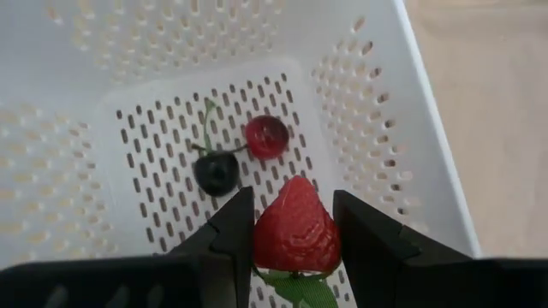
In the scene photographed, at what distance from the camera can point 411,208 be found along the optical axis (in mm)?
133

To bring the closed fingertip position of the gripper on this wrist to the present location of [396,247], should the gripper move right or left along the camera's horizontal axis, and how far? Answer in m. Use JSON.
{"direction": "right", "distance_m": 0.017}

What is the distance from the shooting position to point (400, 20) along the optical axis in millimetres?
111

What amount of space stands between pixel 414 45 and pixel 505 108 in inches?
5.28

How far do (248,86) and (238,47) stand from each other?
0.03 metres

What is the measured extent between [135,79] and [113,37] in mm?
35

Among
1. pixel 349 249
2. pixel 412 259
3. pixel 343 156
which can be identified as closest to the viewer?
pixel 412 259

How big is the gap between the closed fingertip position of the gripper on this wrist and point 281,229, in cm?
1.9

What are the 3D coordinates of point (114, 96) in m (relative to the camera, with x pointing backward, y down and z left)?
(-0.154, -0.034, 0.091)

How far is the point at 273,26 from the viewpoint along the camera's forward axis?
0.470 ft

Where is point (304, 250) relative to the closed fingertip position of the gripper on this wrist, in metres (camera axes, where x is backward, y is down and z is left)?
(0.018, 0.012, 0.001)

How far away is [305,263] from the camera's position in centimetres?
9.1

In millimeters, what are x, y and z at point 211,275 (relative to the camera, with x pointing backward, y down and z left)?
(-44, 19, 10)

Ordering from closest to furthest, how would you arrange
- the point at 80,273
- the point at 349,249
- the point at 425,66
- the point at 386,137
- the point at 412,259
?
the point at 80,273 → the point at 412,259 → the point at 349,249 → the point at 386,137 → the point at 425,66

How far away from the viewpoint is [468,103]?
0.19 m

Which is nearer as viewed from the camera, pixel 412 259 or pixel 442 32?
pixel 412 259

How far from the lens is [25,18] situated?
0.305ft

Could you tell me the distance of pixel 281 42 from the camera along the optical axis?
0.523 feet

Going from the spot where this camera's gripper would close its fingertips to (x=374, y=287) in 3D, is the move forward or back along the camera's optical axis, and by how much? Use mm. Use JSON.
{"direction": "back", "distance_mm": 38}

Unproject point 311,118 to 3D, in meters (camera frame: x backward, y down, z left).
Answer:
(-0.172, -0.023, -0.022)

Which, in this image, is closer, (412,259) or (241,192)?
(412,259)

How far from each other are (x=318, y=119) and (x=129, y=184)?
0.12 m

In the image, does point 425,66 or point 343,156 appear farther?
point 425,66

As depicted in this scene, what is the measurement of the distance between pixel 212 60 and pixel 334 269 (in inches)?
4.92

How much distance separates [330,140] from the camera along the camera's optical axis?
168 millimetres

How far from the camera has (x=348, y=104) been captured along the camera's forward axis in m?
0.15
